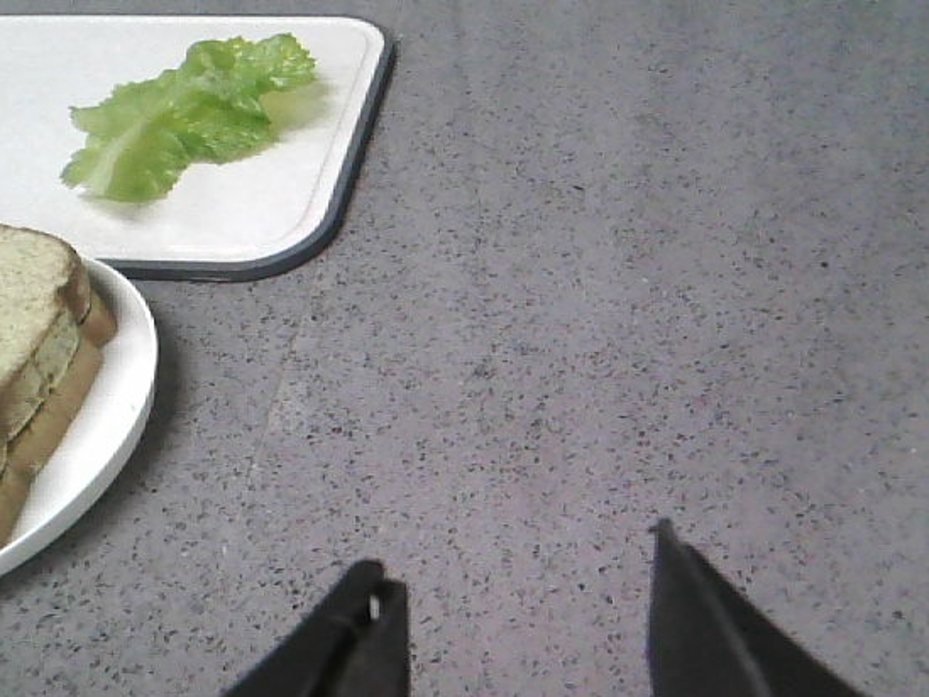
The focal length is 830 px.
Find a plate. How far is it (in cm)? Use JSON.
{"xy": [100, 439], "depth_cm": 32.0}
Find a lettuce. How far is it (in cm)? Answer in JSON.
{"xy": [202, 110], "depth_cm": 44.5}
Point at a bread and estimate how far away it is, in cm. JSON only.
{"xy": [41, 325], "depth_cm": 31.6}
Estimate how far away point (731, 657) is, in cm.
8.2
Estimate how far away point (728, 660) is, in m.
0.082
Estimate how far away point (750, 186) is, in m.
0.425
